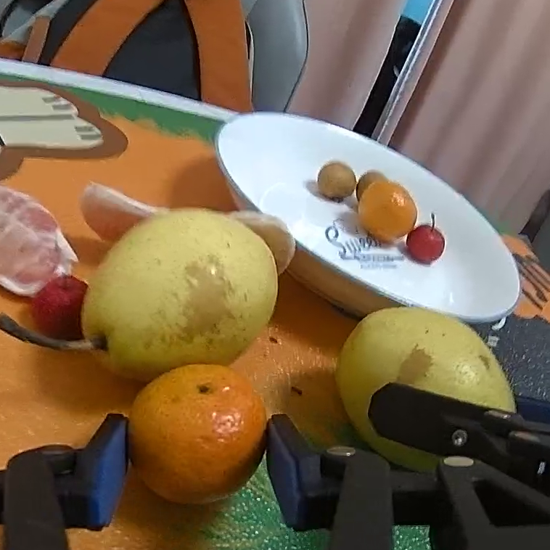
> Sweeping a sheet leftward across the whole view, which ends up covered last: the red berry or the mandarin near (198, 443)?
the red berry
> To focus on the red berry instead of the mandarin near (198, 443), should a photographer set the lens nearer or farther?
farther
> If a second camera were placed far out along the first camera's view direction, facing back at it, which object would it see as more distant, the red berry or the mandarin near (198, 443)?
the mandarin
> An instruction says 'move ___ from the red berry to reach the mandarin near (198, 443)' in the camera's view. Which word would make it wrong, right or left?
left
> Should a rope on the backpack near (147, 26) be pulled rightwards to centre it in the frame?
yes
